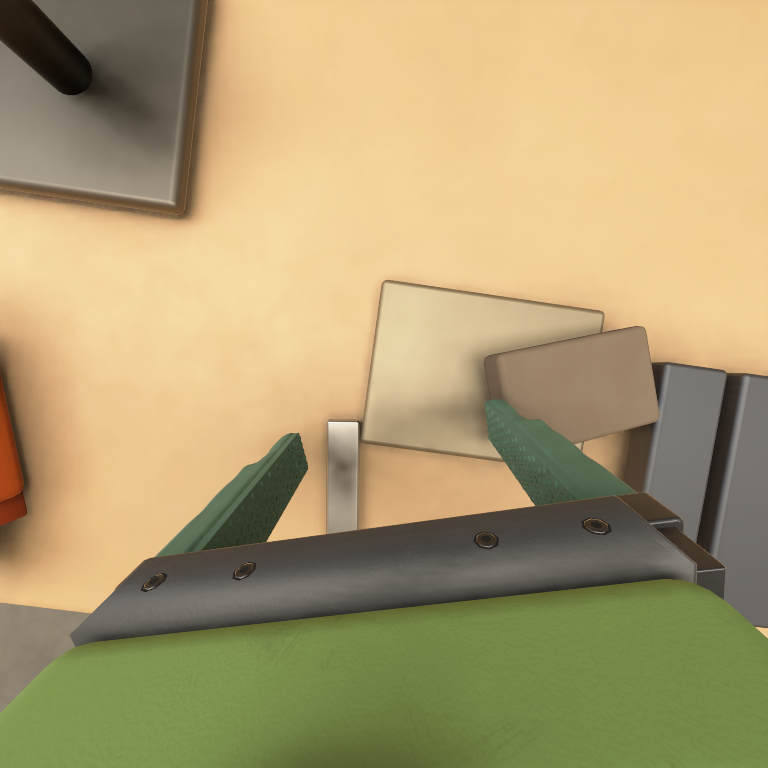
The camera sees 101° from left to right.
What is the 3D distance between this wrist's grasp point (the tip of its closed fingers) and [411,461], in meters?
0.042

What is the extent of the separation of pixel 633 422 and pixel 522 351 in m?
0.083

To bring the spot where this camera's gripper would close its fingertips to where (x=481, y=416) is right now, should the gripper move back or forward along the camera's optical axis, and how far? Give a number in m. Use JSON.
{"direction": "forward", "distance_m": 0.024}

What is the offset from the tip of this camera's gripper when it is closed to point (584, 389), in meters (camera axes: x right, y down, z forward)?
(0.109, -0.027, -0.005)

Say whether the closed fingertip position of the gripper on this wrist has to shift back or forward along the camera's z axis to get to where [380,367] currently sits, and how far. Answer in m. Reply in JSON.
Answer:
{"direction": "forward", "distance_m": 0.022}

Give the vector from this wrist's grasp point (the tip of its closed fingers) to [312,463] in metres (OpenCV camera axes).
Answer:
(-0.054, 0.024, 0.031)

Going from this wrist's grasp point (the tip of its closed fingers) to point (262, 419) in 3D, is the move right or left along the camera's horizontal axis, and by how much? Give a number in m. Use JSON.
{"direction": "left", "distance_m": 0.088}

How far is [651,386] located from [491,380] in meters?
0.098

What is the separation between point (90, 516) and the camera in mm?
213

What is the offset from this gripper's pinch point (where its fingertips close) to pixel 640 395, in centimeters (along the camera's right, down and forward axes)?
(14.7, -2.4, 0.3)

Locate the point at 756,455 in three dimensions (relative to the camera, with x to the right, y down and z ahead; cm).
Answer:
(23.1, 4.4, 19.5)

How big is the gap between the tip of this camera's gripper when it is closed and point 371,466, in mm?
43

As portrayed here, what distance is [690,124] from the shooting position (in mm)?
208

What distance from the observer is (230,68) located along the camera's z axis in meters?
0.202

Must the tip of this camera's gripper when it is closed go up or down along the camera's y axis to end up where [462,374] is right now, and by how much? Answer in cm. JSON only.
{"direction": "up", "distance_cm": 3.7}

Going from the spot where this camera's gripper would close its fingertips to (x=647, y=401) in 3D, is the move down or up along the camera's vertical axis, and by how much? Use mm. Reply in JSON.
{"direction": "up", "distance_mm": 20}

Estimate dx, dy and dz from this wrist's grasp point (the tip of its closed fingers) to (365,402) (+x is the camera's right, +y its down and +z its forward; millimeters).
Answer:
(-18, -18, 26)

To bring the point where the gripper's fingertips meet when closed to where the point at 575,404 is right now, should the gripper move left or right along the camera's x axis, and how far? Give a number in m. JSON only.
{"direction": "right", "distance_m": 0.103}

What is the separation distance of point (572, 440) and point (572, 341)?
2.21 inches

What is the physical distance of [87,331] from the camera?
20.8 centimetres
